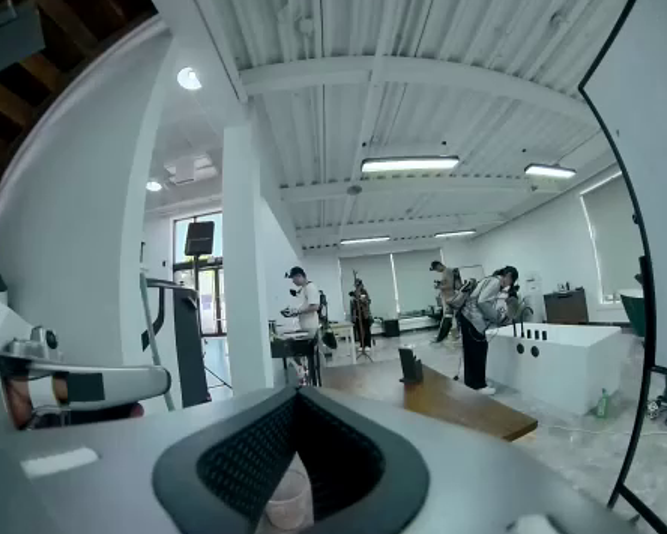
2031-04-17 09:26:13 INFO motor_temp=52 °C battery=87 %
Distance to the table at (470, 409) exceeds distance to the spot at pixel (125, 300) by how much, in feet? Leave out the unit.
Answer: 0.3
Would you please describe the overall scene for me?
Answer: This is a bright, white-walled indoor space with a ribbed ceiling and long light fixtures. Several people are standing around the room, some wearing caps, near tables and other equipment. A grey surface with a dark-rimmed opening fills the foreground.
Could you estimate how far the spot at pixel (206, 248) is from the camera, in feet? Leave out the unit.
Answer: 6.4
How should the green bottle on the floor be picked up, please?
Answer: Grip it gently around its sides, keeping it upright.
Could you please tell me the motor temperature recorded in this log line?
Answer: The recorded motor temperature is 52 °C.
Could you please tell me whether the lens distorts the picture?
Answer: Yes, the wide-angle lens visibly bends straight lines, especially towards the edges.
